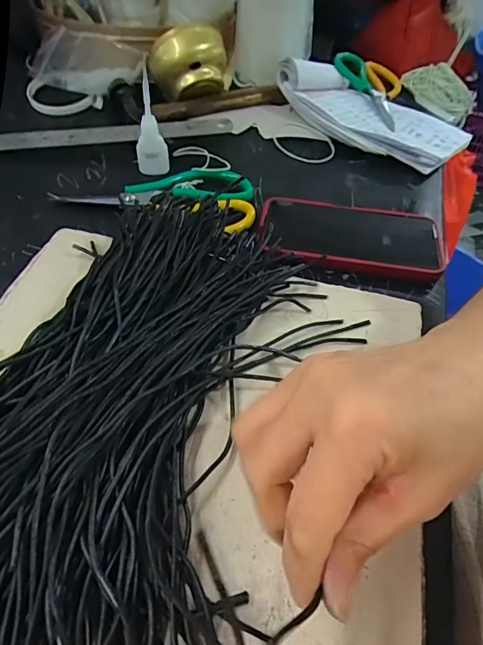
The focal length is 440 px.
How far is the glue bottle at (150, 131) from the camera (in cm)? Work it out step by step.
Edge pixels: (143, 56), (158, 176)
Actual size: about 11.8 cm
Apparent size = sqrt((158 - 143)^2 + (176 - 56)^2) = 121 px
Depth = focal length * actual size / apparent size = 440 * 11.8 / 121 = 42.9 cm
